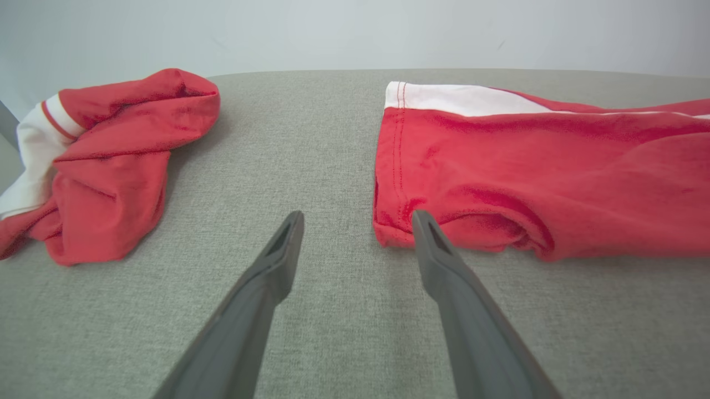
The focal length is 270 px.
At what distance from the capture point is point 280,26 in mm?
540

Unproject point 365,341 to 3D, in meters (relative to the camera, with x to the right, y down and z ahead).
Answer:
(0.005, 0.068, 0.140)

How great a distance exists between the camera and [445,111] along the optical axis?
8.79 inches

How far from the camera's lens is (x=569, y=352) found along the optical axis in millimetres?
132

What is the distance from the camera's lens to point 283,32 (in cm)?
54.7

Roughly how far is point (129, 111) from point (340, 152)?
174mm

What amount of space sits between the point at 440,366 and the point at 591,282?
0.103 meters

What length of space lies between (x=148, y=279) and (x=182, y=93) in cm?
15.9

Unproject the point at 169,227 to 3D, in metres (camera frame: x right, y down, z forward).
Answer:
(-0.132, 0.011, 0.188)

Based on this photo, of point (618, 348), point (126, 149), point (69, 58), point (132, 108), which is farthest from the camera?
point (69, 58)

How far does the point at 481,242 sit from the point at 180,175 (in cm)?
23.5

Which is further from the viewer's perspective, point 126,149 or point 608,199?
point 126,149

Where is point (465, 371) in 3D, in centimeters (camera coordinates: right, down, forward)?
(2.7, 4.0, 6.6)

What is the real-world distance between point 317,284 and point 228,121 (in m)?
0.216

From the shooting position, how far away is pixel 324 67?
1.922ft

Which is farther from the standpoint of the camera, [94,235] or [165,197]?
[165,197]

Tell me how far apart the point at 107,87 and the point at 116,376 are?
0.211 m

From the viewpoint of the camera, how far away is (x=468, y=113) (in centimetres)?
22.2

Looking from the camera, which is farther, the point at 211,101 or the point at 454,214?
the point at 211,101

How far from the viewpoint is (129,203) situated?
0.170 meters

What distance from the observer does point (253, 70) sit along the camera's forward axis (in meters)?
0.595

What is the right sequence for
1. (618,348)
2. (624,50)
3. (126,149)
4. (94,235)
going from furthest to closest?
1. (624,50)
2. (126,149)
3. (94,235)
4. (618,348)

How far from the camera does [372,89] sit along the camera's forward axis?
321 mm
